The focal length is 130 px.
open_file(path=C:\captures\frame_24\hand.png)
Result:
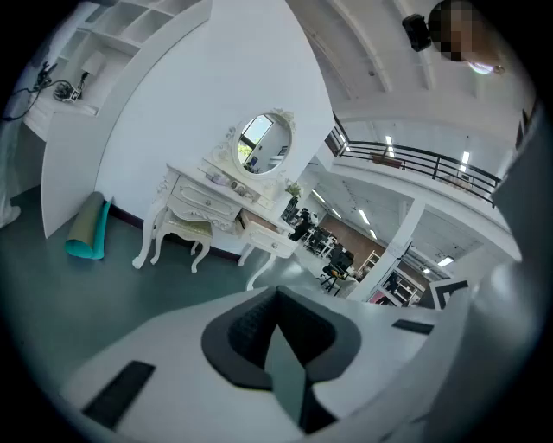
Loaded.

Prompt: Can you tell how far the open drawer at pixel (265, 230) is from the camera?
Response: Roughly 0.68 metres.

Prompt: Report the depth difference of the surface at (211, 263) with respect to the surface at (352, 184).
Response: Roughly -2.09 metres.

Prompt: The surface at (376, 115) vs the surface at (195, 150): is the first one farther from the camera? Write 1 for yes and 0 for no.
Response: 1

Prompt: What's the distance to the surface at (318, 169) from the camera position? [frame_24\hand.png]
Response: Roughly 3.79 metres.

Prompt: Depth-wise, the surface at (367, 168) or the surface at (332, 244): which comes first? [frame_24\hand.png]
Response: The surface at (367, 168).

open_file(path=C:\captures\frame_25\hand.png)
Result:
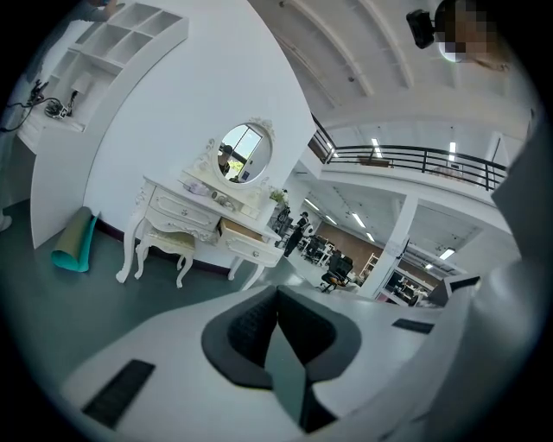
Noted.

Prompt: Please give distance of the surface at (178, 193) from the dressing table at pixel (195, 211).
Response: Roughly 0.13 metres.

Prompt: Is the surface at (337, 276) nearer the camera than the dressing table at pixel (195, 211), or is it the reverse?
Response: The dressing table at pixel (195, 211).

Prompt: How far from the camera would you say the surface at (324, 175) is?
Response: Roughly 3.30 metres.

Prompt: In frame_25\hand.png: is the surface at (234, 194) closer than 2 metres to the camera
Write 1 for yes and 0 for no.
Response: 1

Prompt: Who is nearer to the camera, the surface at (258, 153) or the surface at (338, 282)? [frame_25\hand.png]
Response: The surface at (258, 153).

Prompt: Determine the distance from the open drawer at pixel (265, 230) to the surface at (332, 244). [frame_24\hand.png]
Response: Roughly 5.16 metres.

